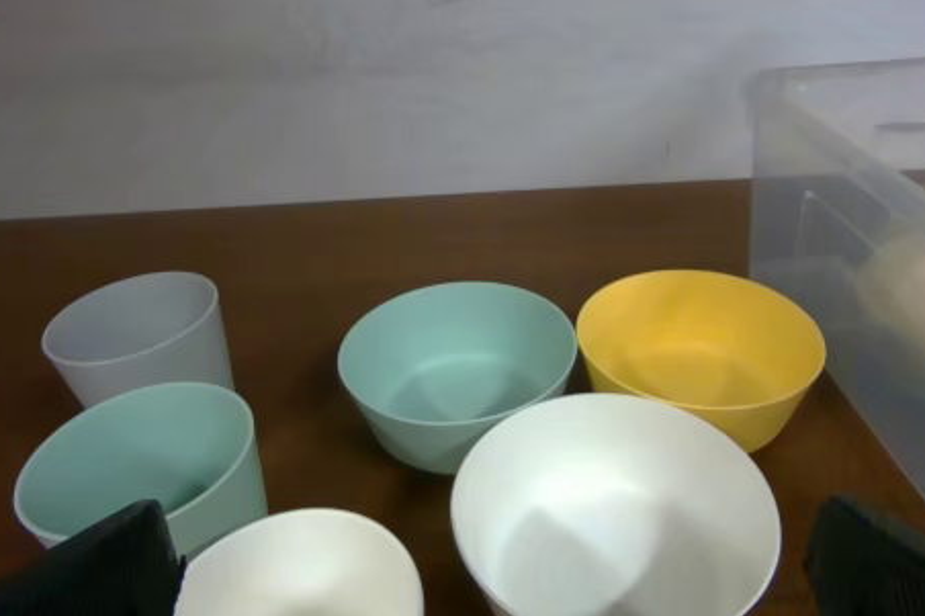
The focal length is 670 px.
From the wrist camera view, is the white bowl at 617,514 on the gripper's left side? Format: JSON

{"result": false}

how far left-right is the white cup at 166,346 relative to the hand
In cm, please. Roughly is fine. Format: JSON Use signs: + is right.

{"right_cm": -14}

How much more must the gripper move forward for its fingers to be level with the white cup at 166,346 (cm)? Roughly is fine. Format: JSON

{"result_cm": 17}

What's the along-axis gap between the gripper tips and the small teal bowl at 459,355 (cm)? Roughly is fine. Format: JSON

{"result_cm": 27}

gripper to the yellow bowl at 698,340: go left or go right? Format: JSON

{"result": "right"}

